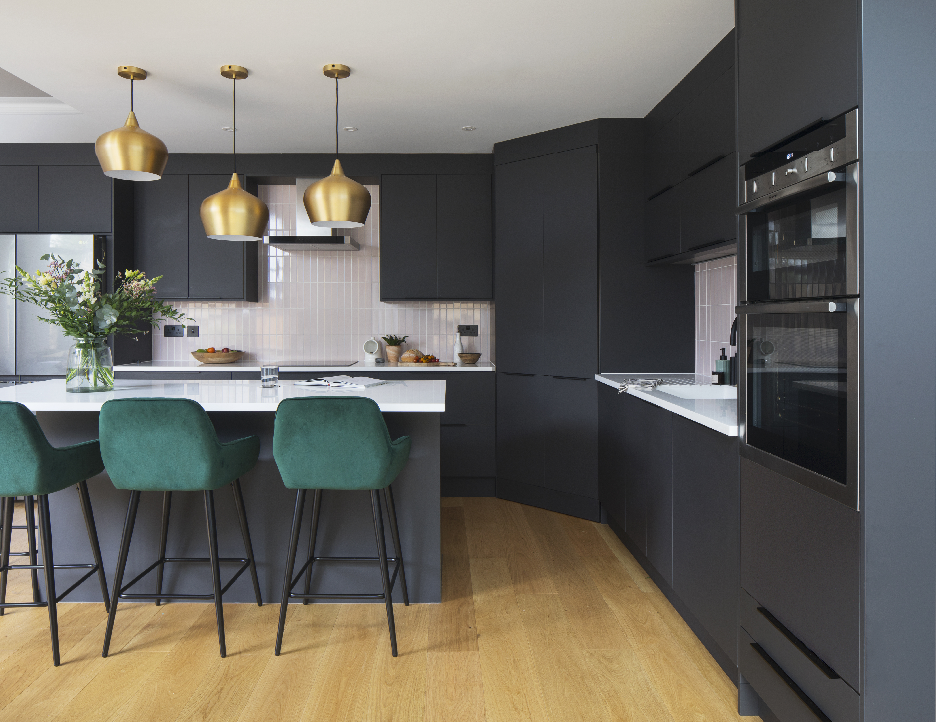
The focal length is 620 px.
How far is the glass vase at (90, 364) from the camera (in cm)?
266.8
